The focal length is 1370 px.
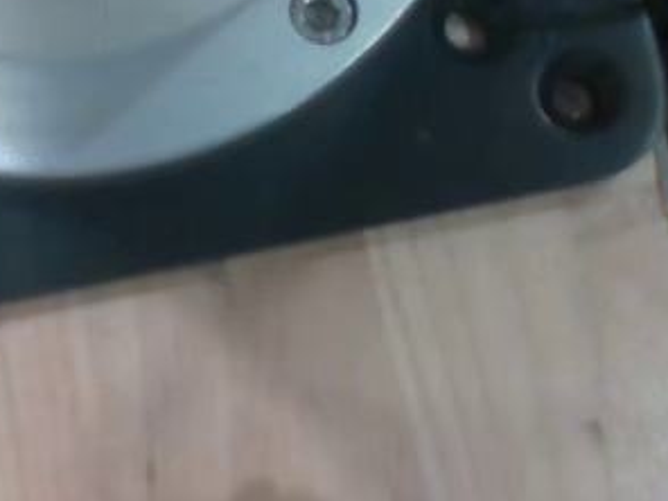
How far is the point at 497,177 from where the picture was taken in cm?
18.5

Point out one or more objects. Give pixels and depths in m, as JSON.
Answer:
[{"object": "dark square mounting plate", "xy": [174, 183], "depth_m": 0.178}]

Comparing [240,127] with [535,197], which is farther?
[535,197]

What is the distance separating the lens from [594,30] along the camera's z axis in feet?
0.62

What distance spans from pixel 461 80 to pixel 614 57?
2.1 cm

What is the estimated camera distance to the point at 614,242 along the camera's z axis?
0.627 feet

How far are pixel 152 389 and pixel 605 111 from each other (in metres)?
0.07

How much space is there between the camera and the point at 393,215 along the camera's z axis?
182 millimetres

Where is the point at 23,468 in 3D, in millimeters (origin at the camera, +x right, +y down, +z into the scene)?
(-40, 28, 177)

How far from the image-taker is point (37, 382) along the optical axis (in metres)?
0.18

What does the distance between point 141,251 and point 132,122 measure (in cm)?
1.9

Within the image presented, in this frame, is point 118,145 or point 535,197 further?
point 535,197

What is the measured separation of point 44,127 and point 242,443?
0.161 feet

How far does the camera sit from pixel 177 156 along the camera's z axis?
0.553 feet

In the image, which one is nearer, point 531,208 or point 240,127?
point 240,127

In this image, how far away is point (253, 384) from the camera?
183mm

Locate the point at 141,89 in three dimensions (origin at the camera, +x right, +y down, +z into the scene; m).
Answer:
(-0.024, -0.020, 0.168)

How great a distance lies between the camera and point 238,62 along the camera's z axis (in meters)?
0.17
